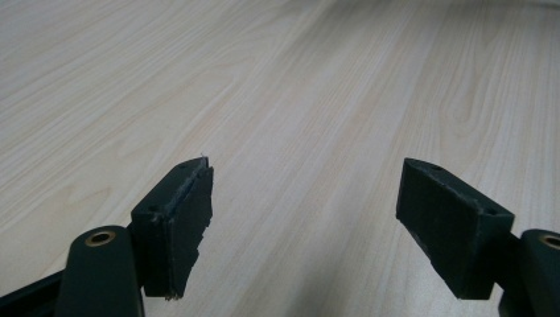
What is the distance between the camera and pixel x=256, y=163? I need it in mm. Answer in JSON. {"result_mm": 174}
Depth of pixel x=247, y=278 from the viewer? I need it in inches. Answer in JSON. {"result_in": 5.3}
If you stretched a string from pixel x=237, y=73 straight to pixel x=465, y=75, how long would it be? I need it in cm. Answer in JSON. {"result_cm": 17.6}
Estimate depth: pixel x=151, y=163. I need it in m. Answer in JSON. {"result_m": 0.176}
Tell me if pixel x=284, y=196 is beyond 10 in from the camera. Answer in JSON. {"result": false}
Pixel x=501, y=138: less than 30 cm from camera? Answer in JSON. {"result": true}
